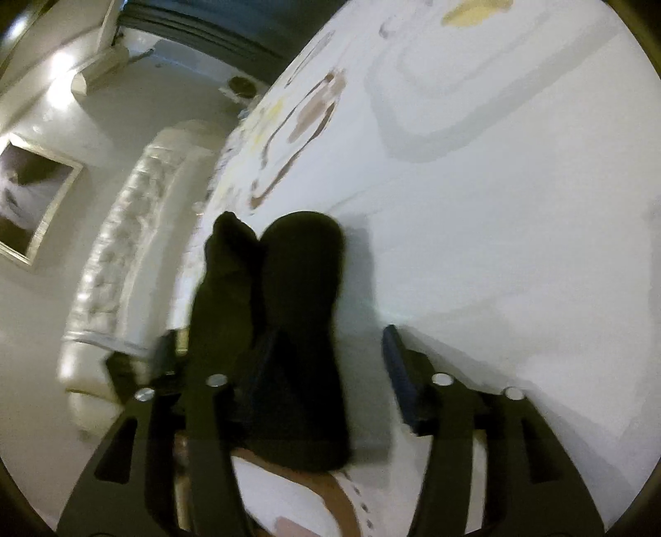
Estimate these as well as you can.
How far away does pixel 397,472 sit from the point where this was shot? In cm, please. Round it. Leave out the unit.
9

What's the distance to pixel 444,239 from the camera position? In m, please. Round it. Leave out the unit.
0.12

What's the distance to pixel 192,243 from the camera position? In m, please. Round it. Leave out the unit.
1.08

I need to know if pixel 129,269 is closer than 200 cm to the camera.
yes

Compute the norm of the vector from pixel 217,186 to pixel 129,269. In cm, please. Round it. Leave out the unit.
61

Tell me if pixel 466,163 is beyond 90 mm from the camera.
yes

